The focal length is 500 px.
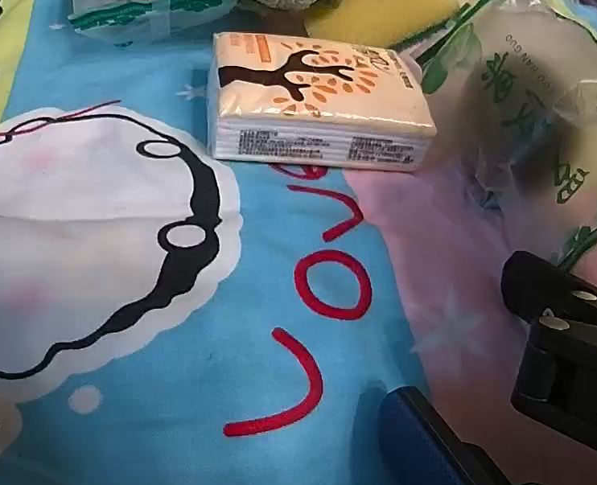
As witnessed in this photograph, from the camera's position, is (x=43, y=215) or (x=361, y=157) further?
(x=361, y=157)

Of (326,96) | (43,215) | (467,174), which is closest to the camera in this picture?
(43,215)

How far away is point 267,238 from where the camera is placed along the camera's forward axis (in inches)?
5.40

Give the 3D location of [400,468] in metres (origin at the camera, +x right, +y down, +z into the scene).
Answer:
(0.024, 0.047, 0.098)

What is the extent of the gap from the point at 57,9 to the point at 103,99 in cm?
9.4

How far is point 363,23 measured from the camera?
0.184 meters

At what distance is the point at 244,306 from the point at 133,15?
12.0cm

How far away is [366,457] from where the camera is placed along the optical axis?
0.105m

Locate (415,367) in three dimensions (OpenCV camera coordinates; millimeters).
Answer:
(31, 31, 124)

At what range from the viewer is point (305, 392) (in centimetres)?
11.2

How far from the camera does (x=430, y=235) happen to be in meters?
0.153

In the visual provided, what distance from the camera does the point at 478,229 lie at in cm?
16.0

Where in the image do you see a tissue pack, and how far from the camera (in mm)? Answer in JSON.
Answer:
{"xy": [319, 112], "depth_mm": 146}

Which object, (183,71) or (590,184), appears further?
(183,71)

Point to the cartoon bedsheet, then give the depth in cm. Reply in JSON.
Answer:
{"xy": [34, 260], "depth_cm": 11.5}

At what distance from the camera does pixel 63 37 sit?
0.645 feet

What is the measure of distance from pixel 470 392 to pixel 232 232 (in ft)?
0.256

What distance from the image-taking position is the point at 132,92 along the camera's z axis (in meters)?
0.174

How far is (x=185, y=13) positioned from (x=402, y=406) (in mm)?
160
